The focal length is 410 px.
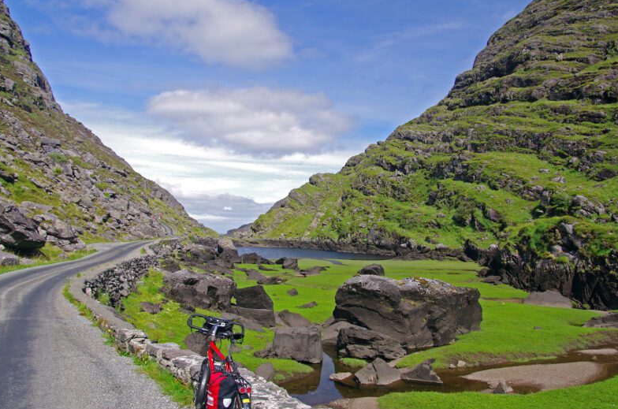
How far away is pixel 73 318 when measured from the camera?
21.7 meters

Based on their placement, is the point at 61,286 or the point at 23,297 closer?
the point at 23,297

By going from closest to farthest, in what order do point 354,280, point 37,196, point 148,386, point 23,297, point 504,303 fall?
point 148,386, point 23,297, point 354,280, point 504,303, point 37,196

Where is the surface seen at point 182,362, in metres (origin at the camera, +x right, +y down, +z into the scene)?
(-4.52, 5.68, 14.38)

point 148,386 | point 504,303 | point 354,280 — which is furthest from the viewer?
point 504,303

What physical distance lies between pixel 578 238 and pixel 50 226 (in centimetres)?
7586

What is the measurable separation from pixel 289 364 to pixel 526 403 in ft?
51.0

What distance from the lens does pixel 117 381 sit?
45.0ft

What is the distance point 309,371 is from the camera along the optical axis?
98.5 ft

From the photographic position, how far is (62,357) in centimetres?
1546

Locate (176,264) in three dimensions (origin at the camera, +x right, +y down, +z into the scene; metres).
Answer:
(-21.81, 9.95, 67.04)

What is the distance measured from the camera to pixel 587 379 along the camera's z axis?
2765cm

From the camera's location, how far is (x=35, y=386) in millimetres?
12308

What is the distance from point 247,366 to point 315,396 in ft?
17.7

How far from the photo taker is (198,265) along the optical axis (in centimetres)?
7740

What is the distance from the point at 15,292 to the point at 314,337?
21.2 meters

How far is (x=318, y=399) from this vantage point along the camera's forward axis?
25593 millimetres

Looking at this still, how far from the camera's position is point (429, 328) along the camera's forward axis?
38698 millimetres

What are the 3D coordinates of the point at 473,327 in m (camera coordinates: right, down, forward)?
(16.33, 12.29, 40.54)

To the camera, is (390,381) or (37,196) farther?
(37,196)

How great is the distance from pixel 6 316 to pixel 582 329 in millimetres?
46434

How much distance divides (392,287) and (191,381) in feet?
92.9

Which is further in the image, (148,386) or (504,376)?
(504,376)
